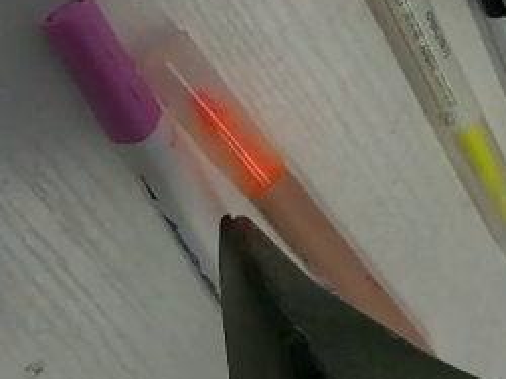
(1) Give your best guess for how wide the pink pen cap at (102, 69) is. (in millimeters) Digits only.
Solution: 12
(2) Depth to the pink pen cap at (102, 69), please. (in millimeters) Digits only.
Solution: 161
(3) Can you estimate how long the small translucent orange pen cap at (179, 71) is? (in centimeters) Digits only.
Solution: 4.2
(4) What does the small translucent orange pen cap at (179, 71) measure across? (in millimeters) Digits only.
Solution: 13
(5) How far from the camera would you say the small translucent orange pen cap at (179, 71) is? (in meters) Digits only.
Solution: 0.170
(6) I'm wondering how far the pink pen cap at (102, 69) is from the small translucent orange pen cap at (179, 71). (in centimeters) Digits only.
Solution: 1.8
